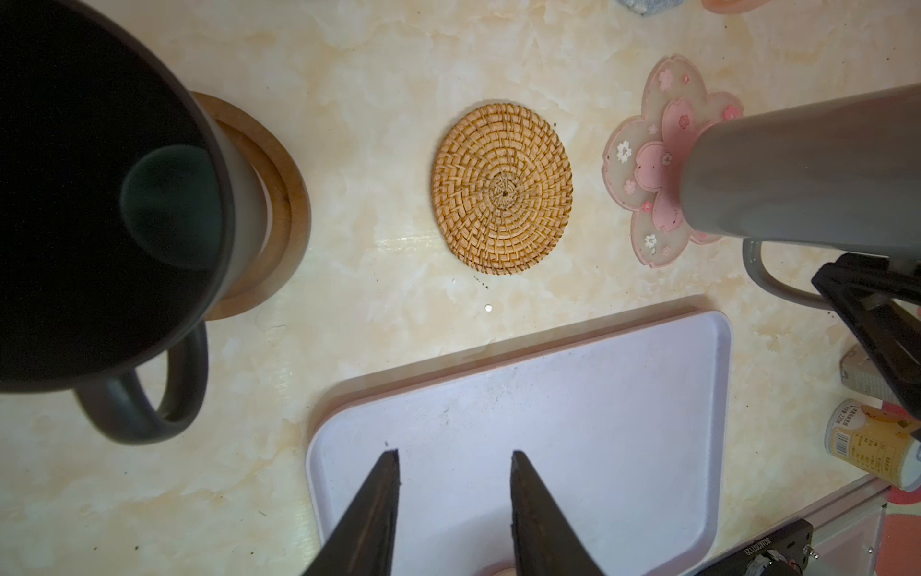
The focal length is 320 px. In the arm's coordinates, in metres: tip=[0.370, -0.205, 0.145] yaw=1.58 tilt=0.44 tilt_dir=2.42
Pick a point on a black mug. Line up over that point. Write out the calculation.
Black mug: at (100, 199)
Where the gripper would land: (391, 332)
Error right in the picture ≈ -0.130 m
Error up in the picture ≈ 0.078 m
Picture right, in the arm's axes = (cos(yaw), sin(yaw)) = (cos(1.58), sin(1.58)) = (-0.009, 1.000)
Picture up, in the arm's axes = (-sin(yaw), cos(yaw)) = (-1.000, -0.009)
Move = error right * picture right + error up * picture up = -0.130 * (-0.009, 1.000) + 0.078 * (-1.000, -0.009) = (-0.077, -0.131) m
Goal = tip + move = (0.370, -0.205) + (-0.077, -0.131) = (0.293, -0.336) m
Distance to move = sqrt((-0.077)^2 + (-0.131)^2) = 0.152 m
Lined up to begin with (within 0.02 m)? 0.152 >= 0.02, so no
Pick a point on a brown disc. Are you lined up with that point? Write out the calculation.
Brown disc: at (287, 209)
Where the gripper would land: (391, 332)
Error right in the picture ≈ -0.057 m
Error up in the picture ≈ 0.076 m
Picture right, in the arm's axes = (cos(yaw), sin(yaw)) = (cos(1.58), sin(1.58)) = (-0.009, 1.000)
Picture up, in the arm's axes = (-sin(yaw), cos(yaw)) = (-1.000, -0.009)
Move = error right * picture right + error up * picture up = -0.057 * (-0.009, 1.000) + 0.076 * (-1.000, -0.009) = (-0.075, -0.058) m
Goal = tip + move = (0.370, -0.205) + (-0.075, -0.058) = (0.295, -0.263) m
Distance to move = sqrt((-0.075)^2 + (-0.058)^2) = 0.095 m
Lined up (within 0.02 m)? 0.095 >= 0.02, so no
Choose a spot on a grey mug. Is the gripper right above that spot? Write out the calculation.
Grey mug: at (797, 169)
Where the gripper would land: (391, 332)
Error right in the picture ≈ 0.214 m
Error up in the picture ≈ 0.095 m
Picture right, in the arm's axes = (cos(yaw), sin(yaw)) = (cos(1.58), sin(1.58)) = (-0.009, 1.000)
Picture up, in the arm's axes = (-sin(yaw), cos(yaw)) = (-1.000, -0.009)
Move = error right * picture right + error up * picture up = 0.214 * (-0.009, 1.000) + 0.095 * (-1.000, -0.009) = (-0.097, 0.213) m
Goal = tip + move = (0.370, -0.205) + (-0.097, 0.213) = (0.273, 0.008) m
Distance to move = sqrt((-0.097)^2 + 0.213^2) = 0.234 m
Lined up (within 0.02 m)? 0.234 >= 0.02, so no
